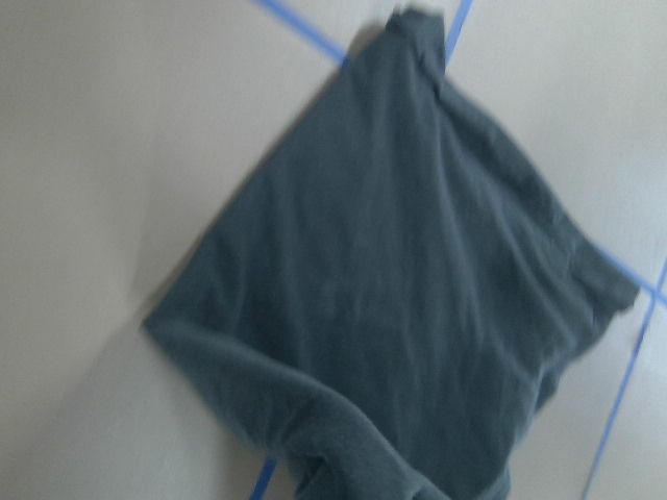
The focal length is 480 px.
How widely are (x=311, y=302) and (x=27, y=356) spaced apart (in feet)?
0.548

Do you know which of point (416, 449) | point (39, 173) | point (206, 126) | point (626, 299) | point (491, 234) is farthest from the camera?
point (626, 299)

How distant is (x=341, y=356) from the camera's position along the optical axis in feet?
1.124

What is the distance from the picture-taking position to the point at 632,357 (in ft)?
1.685

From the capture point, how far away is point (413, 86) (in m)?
0.349

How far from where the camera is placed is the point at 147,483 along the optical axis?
0.965 feet

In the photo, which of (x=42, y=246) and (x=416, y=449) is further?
(x=416, y=449)

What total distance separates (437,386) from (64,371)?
0.262 m

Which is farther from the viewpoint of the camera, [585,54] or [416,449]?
[585,54]

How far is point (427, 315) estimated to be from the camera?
1.233 ft

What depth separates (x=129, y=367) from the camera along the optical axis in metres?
0.287

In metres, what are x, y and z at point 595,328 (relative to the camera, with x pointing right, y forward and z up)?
(0.251, 0.465, -0.073)

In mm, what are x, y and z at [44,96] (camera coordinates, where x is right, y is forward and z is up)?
(-155, 259, 84)

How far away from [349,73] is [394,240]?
122mm

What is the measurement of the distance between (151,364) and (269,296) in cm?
8.1

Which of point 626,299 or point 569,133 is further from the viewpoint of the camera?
point 626,299

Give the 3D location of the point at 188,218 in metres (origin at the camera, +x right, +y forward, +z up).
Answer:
(-0.089, 0.296, 0.021)

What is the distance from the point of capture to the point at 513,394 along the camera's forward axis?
40.5cm

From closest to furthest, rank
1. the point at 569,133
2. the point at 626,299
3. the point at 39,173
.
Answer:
the point at 39,173, the point at 569,133, the point at 626,299

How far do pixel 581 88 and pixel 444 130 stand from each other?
172mm

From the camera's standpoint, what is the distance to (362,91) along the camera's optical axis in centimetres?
33.8

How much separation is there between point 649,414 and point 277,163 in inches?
19.93

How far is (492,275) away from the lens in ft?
1.328
